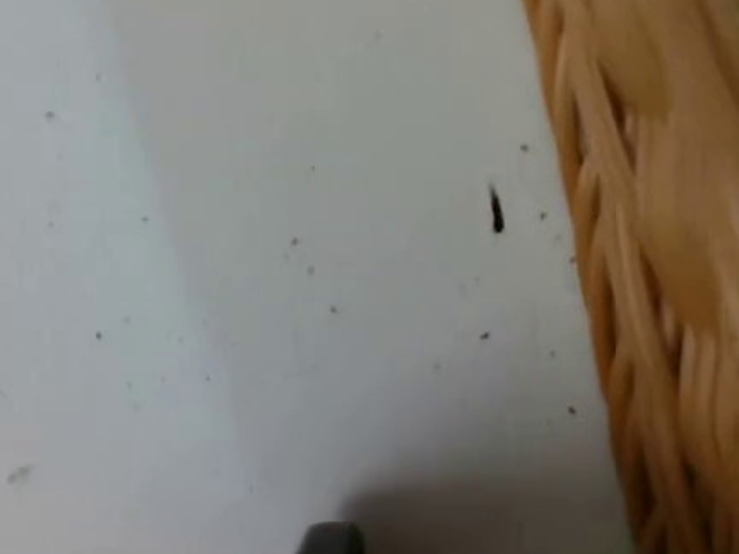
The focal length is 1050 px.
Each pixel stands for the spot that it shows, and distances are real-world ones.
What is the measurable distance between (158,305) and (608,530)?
0.211 feet

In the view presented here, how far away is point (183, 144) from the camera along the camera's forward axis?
0.378ft

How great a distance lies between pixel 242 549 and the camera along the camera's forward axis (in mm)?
118

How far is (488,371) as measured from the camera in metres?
0.128

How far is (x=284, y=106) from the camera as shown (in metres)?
0.119

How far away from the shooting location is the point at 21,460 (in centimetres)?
11.0

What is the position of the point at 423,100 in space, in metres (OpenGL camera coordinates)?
(0.006, 0.021, -0.124)

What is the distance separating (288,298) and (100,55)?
33 mm

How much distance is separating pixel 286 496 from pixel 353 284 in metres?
0.025

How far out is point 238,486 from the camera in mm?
118

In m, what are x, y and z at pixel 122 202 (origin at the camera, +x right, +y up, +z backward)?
(-0.026, 0.008, -0.113)

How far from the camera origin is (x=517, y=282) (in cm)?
12.9

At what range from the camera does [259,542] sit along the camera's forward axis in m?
0.118

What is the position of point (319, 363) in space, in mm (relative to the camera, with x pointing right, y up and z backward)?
(-6, -10, -120)

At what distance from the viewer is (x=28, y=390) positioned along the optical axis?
0.110 m
